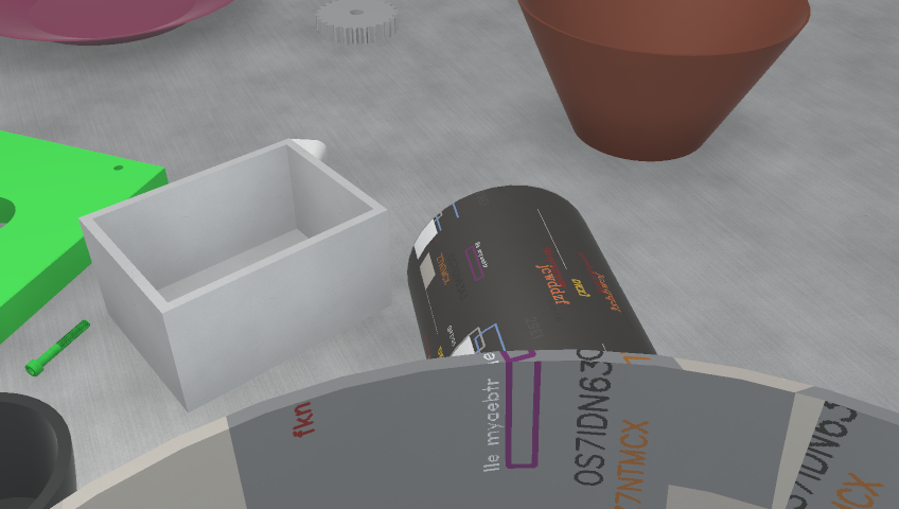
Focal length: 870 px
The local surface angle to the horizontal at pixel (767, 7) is 65 degrees.
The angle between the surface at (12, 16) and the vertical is 69 degrees.
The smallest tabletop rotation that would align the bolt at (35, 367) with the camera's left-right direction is 66 degrees.
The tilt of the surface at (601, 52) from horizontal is 66 degrees.
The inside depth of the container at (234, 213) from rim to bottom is 46 millimetres.
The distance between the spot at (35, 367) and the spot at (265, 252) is 108 millimetres.
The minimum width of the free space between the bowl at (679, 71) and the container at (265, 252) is 132 millimetres.
